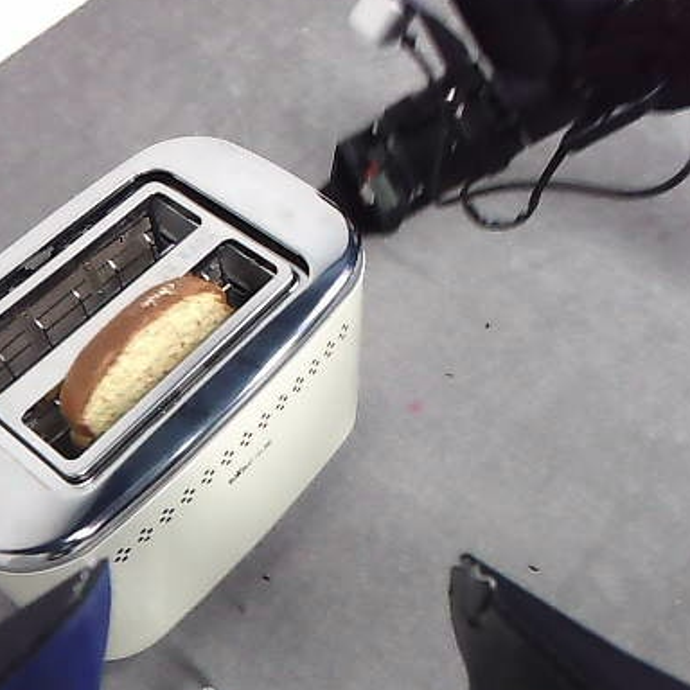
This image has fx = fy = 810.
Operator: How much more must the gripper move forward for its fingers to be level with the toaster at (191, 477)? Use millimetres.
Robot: 230 mm.
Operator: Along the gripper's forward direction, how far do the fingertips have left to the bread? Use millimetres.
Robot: 263 mm.
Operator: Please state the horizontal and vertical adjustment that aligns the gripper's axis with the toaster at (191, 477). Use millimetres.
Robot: 43 mm left; 86 mm down.
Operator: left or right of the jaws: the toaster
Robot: Left.
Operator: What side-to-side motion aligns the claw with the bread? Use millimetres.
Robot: 51 mm left.
